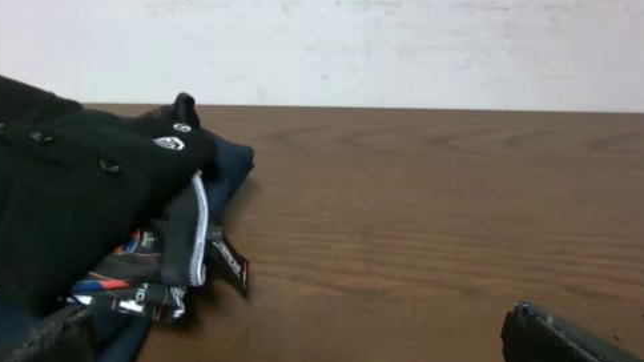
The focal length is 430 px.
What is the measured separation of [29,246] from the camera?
207 millimetres

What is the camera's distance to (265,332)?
0.29 metres

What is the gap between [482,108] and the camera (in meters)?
0.62

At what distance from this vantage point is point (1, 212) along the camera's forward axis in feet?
0.68

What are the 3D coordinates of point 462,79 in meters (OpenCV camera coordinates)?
(0.190, -0.139, 0.593)

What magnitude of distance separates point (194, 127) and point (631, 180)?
453mm

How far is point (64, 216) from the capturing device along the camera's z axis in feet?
0.71

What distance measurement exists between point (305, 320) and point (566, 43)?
0.51m

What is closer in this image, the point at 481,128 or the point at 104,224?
the point at 104,224

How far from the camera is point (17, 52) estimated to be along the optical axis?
57.3 cm

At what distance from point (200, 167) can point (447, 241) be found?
21.7 cm

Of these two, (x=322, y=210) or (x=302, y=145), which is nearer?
(x=322, y=210)

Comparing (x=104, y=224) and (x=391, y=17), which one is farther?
(x=391, y=17)

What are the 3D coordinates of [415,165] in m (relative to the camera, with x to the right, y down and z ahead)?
(0.103, -0.017, 0.483)

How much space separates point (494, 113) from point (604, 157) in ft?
0.48

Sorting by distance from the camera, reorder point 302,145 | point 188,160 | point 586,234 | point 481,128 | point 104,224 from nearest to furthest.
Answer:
point 104,224, point 188,160, point 586,234, point 302,145, point 481,128

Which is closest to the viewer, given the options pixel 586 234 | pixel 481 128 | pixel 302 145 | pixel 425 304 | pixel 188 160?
pixel 188 160

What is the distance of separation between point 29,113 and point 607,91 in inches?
26.85

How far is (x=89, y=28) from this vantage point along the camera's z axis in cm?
55.7

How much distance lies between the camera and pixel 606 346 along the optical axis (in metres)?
0.08

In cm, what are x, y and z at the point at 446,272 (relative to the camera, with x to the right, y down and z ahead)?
(9.7, 7.2, 34.6)

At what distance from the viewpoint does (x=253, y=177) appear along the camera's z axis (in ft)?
1.48

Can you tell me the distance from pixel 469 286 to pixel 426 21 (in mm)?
360
